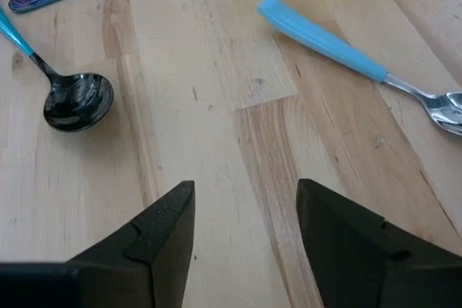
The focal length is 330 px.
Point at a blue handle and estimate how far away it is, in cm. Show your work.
Location: (282, 17)
Edges: (260, 3), (382, 81)
Apparent size = sqrt((382 - 260)^2 + (81 - 3)^2) = 145 px
Real size: about 8.7 cm
Distance = focal length * real size / apparent size = 330 * 8.7 / 145 = 19.8 cm
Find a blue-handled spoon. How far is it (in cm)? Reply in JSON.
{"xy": [79, 102], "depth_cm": 18.3}
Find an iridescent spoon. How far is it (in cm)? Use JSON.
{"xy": [23, 3], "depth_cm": 24.7}
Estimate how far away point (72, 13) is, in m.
0.241
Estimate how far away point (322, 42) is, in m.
0.196
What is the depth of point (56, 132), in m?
0.194
